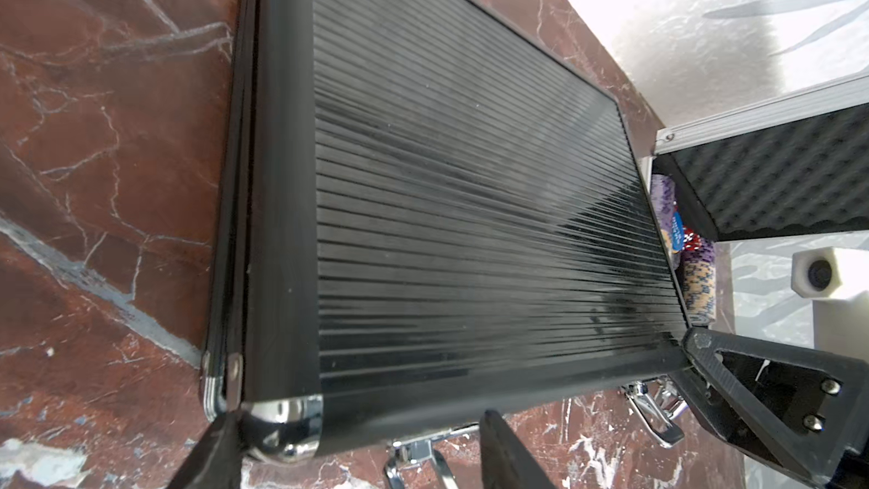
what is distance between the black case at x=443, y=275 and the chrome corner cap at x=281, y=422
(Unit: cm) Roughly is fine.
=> 7
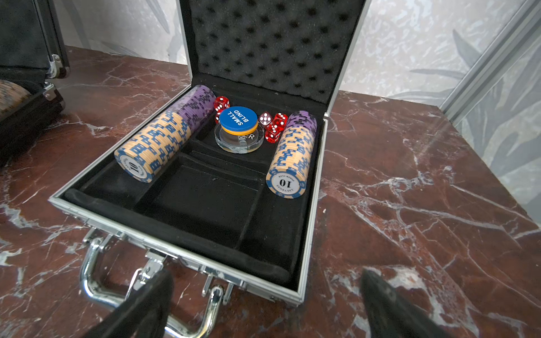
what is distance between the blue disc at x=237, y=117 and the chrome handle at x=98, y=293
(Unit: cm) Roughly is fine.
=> 20
